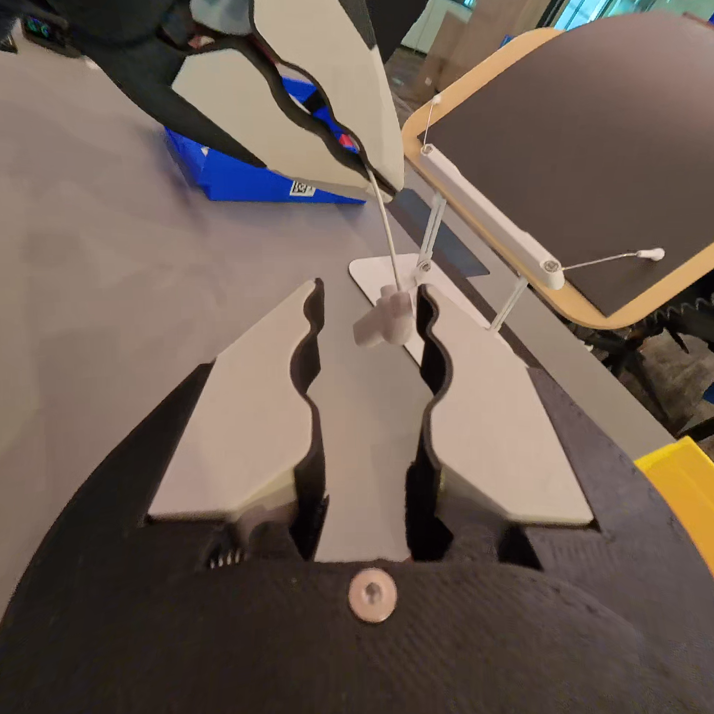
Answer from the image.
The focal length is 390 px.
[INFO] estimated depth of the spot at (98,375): 32.0 centimeters
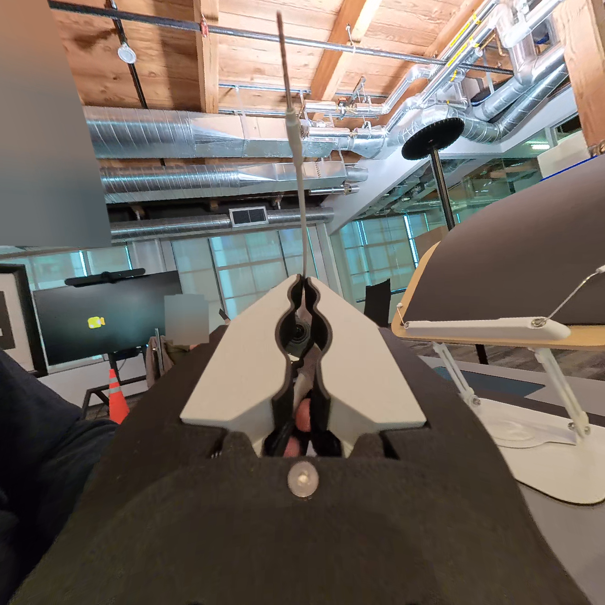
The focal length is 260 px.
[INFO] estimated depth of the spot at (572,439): 32.6 centimeters
